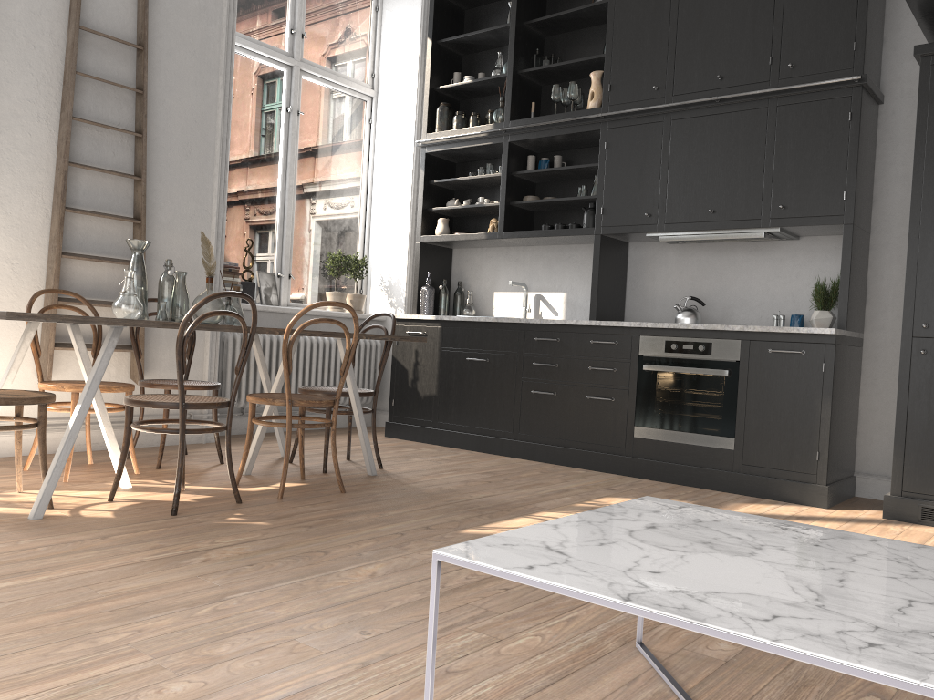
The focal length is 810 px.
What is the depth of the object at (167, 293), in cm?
390.7
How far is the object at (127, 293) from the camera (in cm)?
361.9
